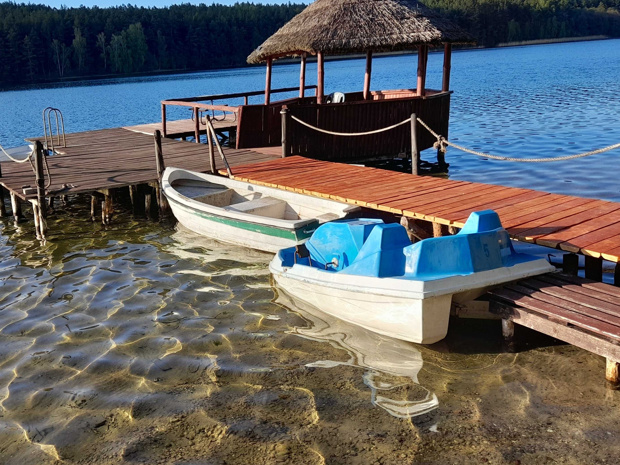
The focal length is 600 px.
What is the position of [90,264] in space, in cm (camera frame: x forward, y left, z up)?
(941, 350, -50)

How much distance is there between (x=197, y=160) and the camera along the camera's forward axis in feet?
47.3

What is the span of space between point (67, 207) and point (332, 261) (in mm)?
8906

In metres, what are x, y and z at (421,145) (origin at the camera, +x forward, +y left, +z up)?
(16.52, -3.06, 2.40)

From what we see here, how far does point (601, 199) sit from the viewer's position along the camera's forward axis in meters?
12.4

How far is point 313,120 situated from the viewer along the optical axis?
1449 centimetres

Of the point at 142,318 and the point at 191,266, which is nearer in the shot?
the point at 142,318

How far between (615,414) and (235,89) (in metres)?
57.6

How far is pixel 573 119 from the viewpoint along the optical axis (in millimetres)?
25442

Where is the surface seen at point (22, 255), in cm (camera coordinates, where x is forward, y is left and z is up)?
(1004, 493, -39)

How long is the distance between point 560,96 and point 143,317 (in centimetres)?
3297

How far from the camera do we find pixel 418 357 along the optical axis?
602cm

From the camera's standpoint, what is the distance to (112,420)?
5.00 metres

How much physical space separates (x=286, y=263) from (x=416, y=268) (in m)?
1.82

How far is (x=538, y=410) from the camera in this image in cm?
500

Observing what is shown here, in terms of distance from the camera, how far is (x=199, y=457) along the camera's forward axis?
4.48 meters

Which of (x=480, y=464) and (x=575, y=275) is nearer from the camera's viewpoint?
(x=480, y=464)

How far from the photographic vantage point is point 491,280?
5.92 m

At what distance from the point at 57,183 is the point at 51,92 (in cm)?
5970

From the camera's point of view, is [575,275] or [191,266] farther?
[191,266]

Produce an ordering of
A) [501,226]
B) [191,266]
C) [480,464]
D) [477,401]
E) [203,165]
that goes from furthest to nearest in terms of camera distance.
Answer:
[203,165]
[191,266]
[501,226]
[477,401]
[480,464]

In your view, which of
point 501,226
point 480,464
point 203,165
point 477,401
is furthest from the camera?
point 203,165

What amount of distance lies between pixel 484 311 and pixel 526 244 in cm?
384
